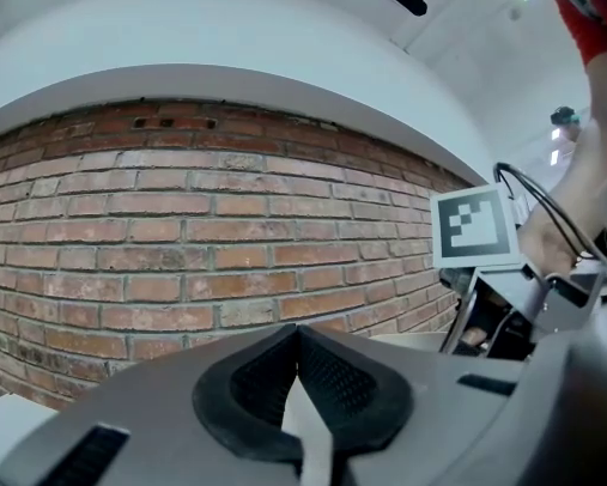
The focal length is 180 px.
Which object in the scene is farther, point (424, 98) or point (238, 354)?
point (424, 98)

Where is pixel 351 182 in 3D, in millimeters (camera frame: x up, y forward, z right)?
(188, 538, 150)

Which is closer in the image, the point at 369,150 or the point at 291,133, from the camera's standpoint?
the point at 291,133

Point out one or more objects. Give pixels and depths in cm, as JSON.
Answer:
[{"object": "brick wall", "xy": [150, 243], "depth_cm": 29.6}]

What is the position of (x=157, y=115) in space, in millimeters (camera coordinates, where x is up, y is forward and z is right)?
(341, 334, -388)

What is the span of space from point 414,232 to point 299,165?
0.487 meters

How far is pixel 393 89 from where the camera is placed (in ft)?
1.931

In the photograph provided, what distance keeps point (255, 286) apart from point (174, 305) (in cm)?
16.8

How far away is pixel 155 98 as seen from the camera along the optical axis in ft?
1.037

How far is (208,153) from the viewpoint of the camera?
1.242 ft

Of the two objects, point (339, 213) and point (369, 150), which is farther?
point (369, 150)

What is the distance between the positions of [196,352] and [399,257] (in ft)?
2.008

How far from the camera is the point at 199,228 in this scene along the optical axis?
0.343m

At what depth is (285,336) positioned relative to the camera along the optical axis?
9.6 centimetres

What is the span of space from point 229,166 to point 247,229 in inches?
6.41

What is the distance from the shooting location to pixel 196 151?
36.8 cm

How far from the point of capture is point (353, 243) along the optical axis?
1.615ft

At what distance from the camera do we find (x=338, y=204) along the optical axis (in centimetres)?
49.8
